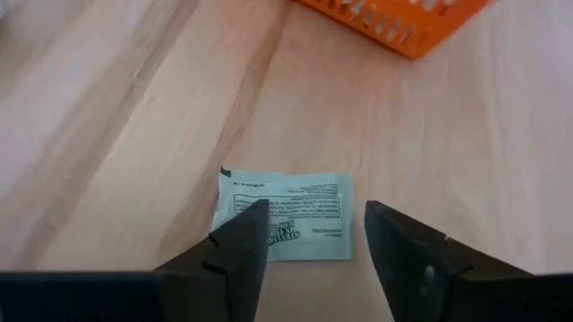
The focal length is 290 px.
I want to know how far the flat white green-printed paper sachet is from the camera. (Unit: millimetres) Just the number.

105

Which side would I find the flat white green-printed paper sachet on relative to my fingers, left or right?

left

